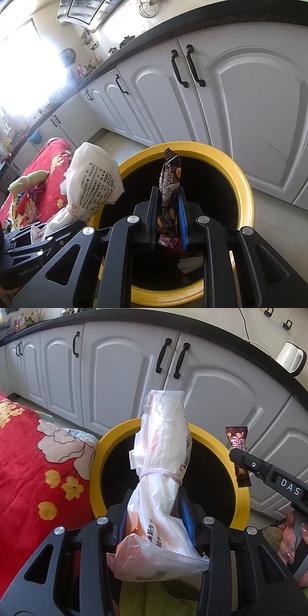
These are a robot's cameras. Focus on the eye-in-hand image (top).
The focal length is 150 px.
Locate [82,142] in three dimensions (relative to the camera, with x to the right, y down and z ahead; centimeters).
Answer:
(-92.5, -15.1, 171.6)

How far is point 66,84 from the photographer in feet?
5.617

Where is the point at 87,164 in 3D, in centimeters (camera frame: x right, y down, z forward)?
(-7.5, 1.2, 15.1)

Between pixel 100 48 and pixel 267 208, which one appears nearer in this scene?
pixel 267 208

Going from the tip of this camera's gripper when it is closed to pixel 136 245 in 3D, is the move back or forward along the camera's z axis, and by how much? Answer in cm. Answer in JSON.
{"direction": "back", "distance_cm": 6.4}

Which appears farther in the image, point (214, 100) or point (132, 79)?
point (132, 79)

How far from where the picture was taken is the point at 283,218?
373 millimetres

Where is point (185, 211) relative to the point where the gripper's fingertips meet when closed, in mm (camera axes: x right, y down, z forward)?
(7, -2, -44)

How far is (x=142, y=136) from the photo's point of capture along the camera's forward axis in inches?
39.65

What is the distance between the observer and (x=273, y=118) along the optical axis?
10.07 inches

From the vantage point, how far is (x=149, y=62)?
1.418 ft

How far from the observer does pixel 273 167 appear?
0.346 meters

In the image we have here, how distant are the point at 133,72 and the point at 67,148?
39.8cm

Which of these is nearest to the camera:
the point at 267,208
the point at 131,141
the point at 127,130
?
the point at 267,208

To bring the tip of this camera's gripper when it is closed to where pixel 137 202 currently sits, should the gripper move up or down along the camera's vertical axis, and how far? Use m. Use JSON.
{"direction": "down", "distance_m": 0.070}

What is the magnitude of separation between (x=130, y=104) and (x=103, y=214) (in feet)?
2.171

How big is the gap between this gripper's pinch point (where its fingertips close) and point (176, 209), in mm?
24

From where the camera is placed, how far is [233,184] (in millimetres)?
172

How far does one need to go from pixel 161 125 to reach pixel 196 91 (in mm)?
322

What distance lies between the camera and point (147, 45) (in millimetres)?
367

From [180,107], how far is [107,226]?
0.446 m

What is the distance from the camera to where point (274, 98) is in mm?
223

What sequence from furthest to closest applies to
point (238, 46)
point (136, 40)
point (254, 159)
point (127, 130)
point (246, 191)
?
point (127, 130)
point (254, 159)
point (136, 40)
point (238, 46)
point (246, 191)

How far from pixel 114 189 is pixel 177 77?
1.182 feet

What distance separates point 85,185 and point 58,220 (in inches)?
2.35

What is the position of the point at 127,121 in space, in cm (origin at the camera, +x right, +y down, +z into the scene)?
(-18.6, -22.7, 100.8)

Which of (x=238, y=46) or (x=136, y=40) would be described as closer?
(x=238, y=46)
